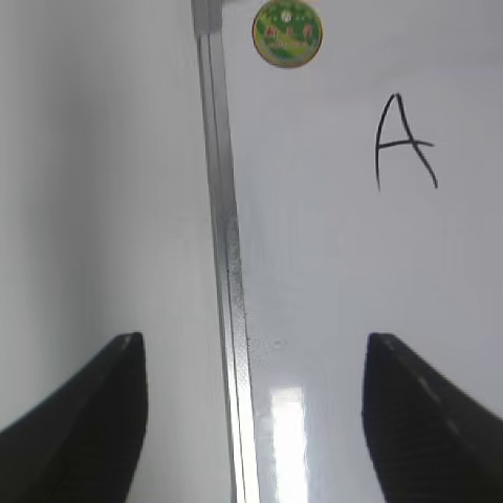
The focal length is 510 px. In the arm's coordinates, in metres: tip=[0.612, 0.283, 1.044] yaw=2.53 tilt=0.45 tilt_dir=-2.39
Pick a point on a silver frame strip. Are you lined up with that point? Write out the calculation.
Silver frame strip: pixel (235, 377)
Where the gripper would land: (207, 301)
Offset right in the image ≈ 0.022 m
Offset up in the image ≈ -0.056 m
Image right, in the arm's axes = (cos(yaw), sin(yaw)) = (cos(2.53), sin(2.53)) = (-0.819, 0.574)
Image up, in the arm's axes = (-sin(yaw), cos(yaw)) = (-0.574, -0.819)
Move = offset right × image right + offset up × image up = 0.022 × (-0.819, 0.574) + (-0.056) × (-0.574, -0.819) = (0.014, 0.058) m
Goal = tip + move = (0.612, 0.283) + (0.014, 0.058) = (0.626, 0.341) m
Distance to move = √(0.014² + 0.058²) = 0.060 m
Lined up (within 0.02 m)? 0.060 ≥ 0.02, so no
